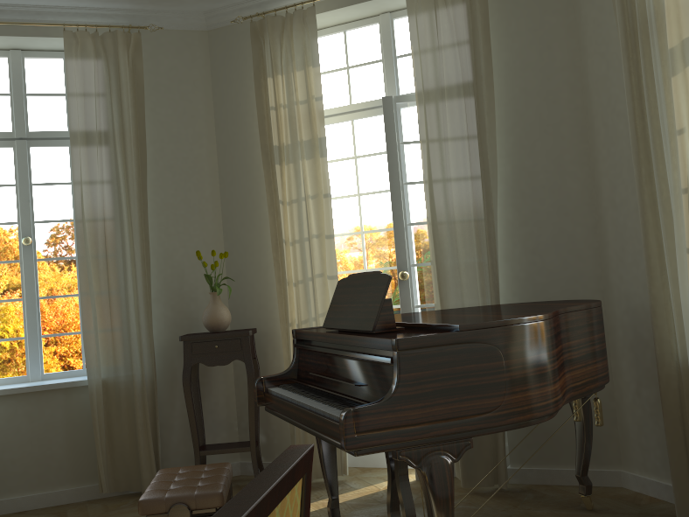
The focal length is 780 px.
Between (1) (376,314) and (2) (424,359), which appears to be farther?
(1) (376,314)

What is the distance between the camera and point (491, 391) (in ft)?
10.4

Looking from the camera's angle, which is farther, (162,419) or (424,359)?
(162,419)

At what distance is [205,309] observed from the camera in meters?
5.66

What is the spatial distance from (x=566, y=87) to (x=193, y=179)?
2.85 metres

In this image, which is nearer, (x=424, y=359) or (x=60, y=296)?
(x=424, y=359)

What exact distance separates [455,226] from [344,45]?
1850mm

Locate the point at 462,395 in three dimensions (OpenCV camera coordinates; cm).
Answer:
(47, 55, 313)

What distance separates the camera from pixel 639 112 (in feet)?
13.7

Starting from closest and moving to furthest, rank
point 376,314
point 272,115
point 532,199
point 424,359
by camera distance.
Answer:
point 424,359 → point 376,314 → point 532,199 → point 272,115

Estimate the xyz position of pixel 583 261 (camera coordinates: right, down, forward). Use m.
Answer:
(1.52, 0.02, 4.92)

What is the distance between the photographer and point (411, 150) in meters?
5.49

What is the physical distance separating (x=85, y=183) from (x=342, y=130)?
1956mm

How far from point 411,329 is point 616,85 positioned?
2156 mm

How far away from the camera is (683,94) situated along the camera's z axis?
384 centimetres

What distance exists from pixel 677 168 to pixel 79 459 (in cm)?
442

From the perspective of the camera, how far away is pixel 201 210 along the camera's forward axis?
6.03 meters

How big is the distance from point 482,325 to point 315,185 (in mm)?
2623

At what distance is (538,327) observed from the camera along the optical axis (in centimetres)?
334

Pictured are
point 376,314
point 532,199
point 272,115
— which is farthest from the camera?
point 272,115

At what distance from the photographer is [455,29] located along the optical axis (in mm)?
5107

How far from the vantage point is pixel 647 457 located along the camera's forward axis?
15.1ft

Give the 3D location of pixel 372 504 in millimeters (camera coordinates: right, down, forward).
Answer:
(173, 1541, 4906)
